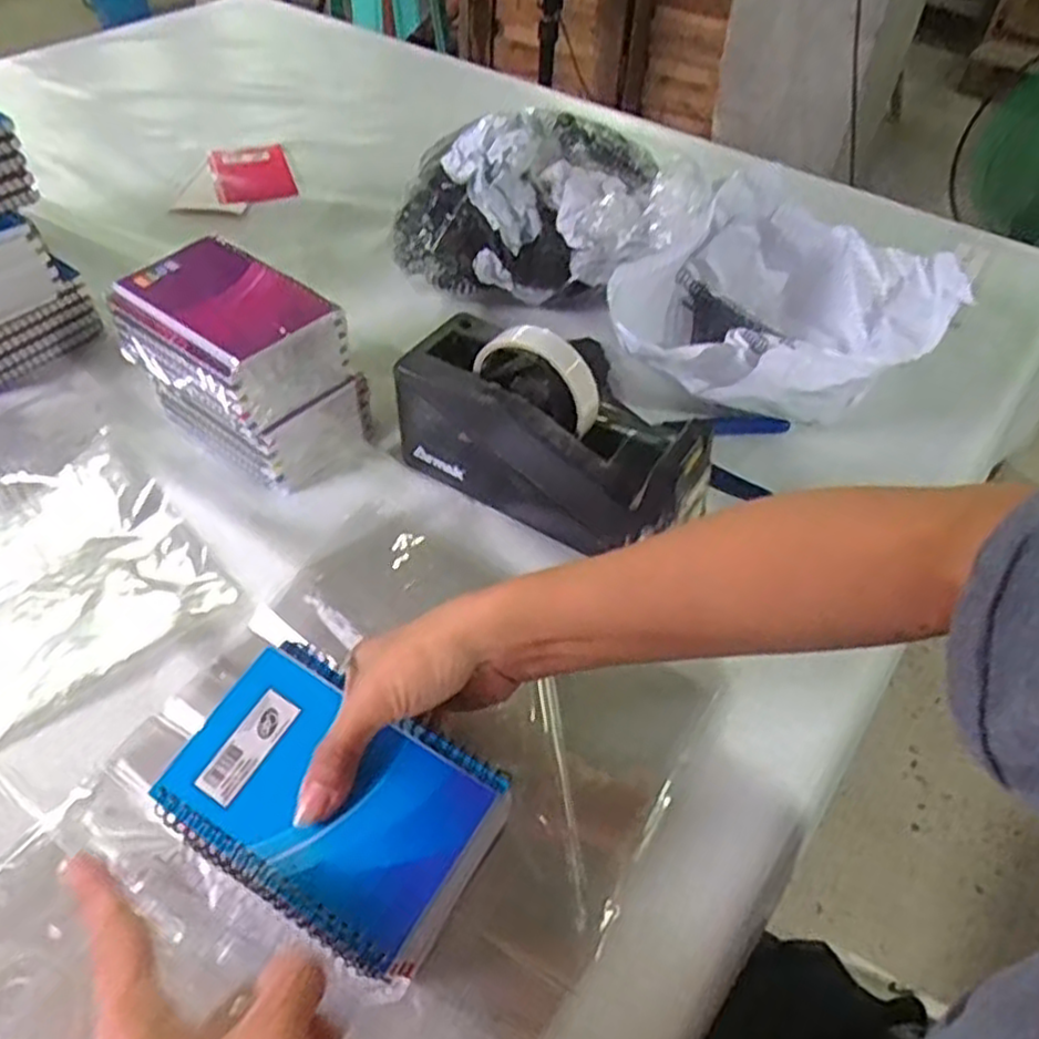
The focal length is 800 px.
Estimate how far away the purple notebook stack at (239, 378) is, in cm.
54.9
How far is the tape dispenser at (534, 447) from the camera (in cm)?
50.7
